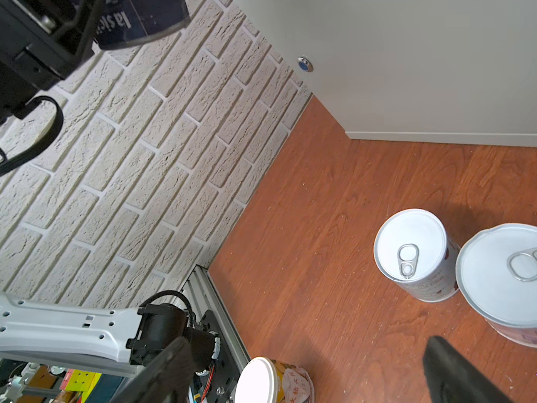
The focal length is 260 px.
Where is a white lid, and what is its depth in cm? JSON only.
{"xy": [526, 302], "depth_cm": 18.0}
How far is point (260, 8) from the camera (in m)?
0.347
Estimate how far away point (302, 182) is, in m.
0.581
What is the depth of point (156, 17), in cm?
18.3
